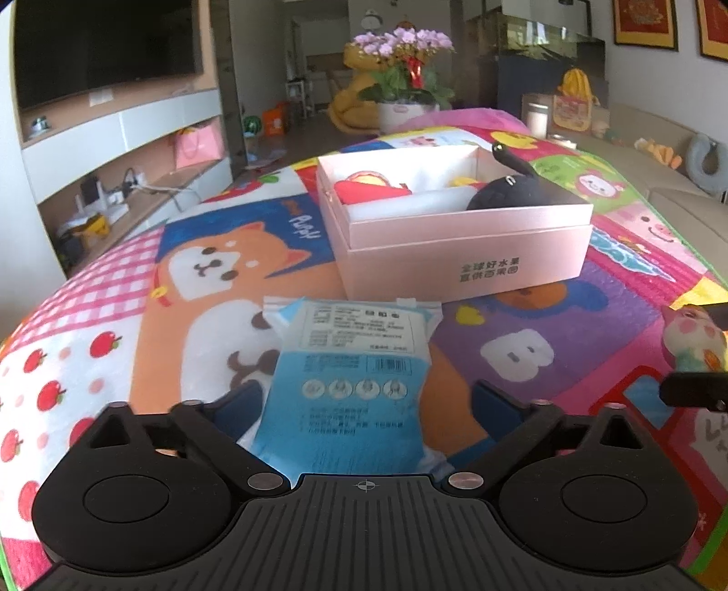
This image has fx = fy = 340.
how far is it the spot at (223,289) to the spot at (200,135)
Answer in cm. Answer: around 208.7 cm
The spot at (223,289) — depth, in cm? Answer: around 26.5 cm
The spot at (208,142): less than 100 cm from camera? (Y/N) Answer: N
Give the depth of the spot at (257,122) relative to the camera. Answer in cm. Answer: around 255.5 cm
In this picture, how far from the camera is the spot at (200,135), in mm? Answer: around 1812 mm
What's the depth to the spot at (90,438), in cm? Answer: around 6.3 cm
